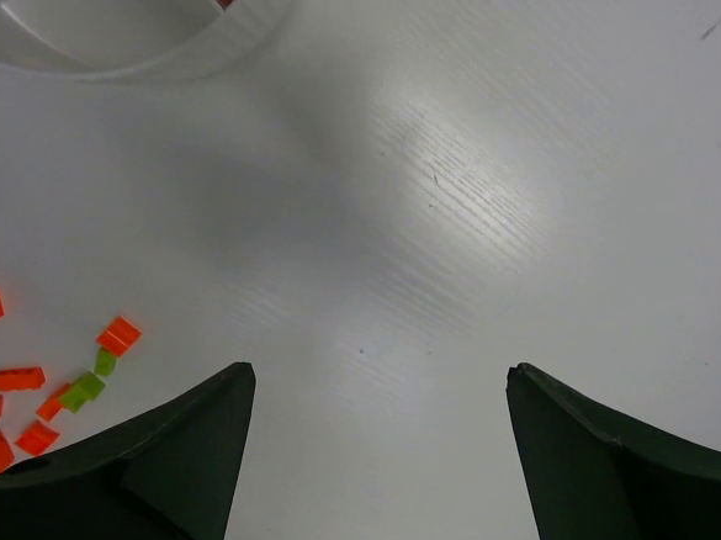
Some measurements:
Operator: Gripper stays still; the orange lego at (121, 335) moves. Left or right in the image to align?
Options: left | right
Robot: right
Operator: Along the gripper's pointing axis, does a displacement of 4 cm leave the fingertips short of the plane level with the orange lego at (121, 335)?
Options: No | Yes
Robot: Yes
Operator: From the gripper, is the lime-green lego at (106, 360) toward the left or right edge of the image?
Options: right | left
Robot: left
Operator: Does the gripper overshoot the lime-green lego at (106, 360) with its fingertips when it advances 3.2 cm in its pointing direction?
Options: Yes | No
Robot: No
